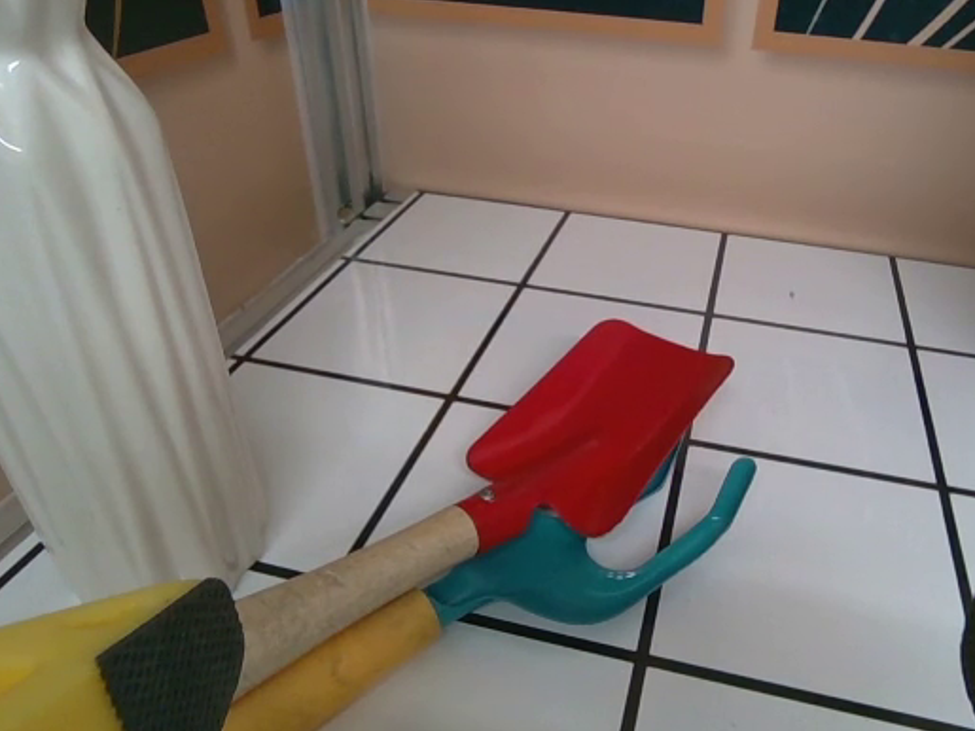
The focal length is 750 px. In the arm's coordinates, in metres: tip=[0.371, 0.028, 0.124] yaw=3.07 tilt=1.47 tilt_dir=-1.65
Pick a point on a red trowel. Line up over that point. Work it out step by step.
Red trowel: at (595, 427)
Where the gripper would land: below the picture
Offset right in the picture ≈ 0.003 m
Offset up in the picture ≈ 0.149 m
Picture right, in the arm's axes = (cos(yaw), sin(yaw)) = (cos(3.07), sin(3.07)) = (-0.997, 0.072)
Picture up, in the arm's axes = (-sin(yaw), cos(yaw)) = (-0.072, -0.997)
Move = offset right · picture right + offset up · picture up = 0.003 · (-0.997, 0.072) + 0.149 · (-0.072, -0.997) = (-0.014, -0.148) m
Target = tip + move = (0.371, 0.028) + (-0.014, -0.148) = (0.357, -0.120) m
Distance to move = √((-0.014)² + (-0.148)²) = 0.149 m
Lined up before moving (within 0.02 m)? 0.149 ≥ 0.02, so no
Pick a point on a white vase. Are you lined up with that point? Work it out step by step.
White vase: at (103, 266)
Where the gripper would land: below the picture
Offset right in the picture ≈ -0.109 m
Offset up in the picture ≈ 0.084 m
Picture right, in the arm's axes = (cos(yaw), sin(yaw)) = (cos(3.07), sin(3.07)) = (-0.997, 0.072)
Picture up, in the arm's axes = (-sin(yaw), cos(yaw)) = (-0.072, -0.997)
Move = offset right · picture right + offset up · picture up = -0.109 · (-0.997, 0.072) + 0.084 · (-0.072, -0.997) = (0.103, -0.092) m
Target = tip + move = (0.371, 0.028) + (0.103, -0.092) = (0.474, -0.064) m
Distance to move = √(0.103² + (-0.092)²) = 0.138 m
Lined up (within 0.02 m)? 0.138 ≥ 0.02, so no
